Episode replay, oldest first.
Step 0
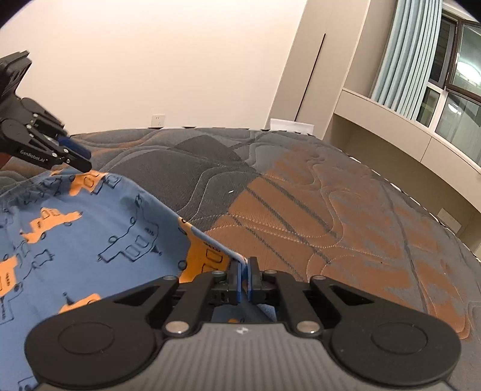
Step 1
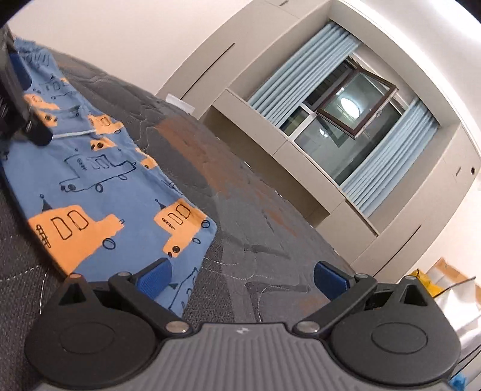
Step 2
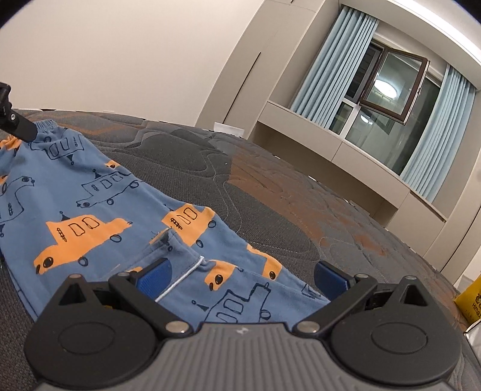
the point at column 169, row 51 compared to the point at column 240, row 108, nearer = the point at column 169, row 51
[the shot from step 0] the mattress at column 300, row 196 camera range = 452 mm
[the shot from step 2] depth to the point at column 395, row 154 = 2072 mm
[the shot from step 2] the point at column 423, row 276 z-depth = 611 mm
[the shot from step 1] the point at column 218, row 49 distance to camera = 1610 mm
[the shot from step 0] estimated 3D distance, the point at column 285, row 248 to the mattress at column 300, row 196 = 177 mm
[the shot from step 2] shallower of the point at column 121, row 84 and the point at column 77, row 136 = the point at column 77, row 136
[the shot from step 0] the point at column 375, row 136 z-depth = 1490 mm
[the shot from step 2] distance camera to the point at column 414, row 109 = 1864 mm
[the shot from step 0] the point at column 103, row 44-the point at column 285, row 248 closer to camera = the point at column 285, row 248
